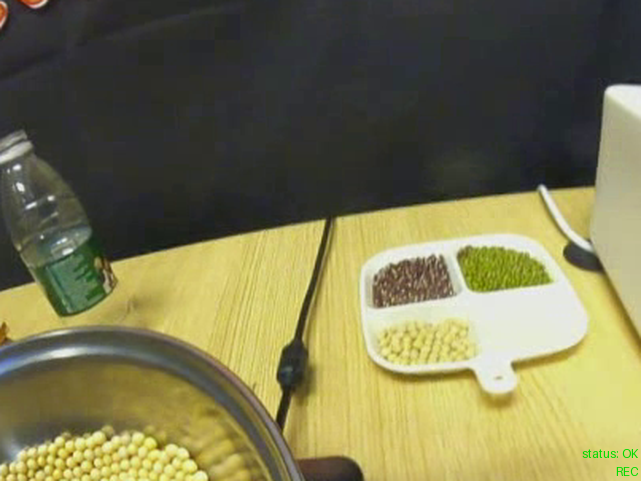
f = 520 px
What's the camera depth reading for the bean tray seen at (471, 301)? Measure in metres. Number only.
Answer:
0.351
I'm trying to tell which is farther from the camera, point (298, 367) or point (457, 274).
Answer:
point (457, 274)
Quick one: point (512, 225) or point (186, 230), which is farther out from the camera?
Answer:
point (186, 230)
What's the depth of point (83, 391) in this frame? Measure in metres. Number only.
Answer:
0.218
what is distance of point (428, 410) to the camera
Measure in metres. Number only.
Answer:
0.281
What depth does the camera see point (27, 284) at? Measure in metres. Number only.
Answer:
0.636
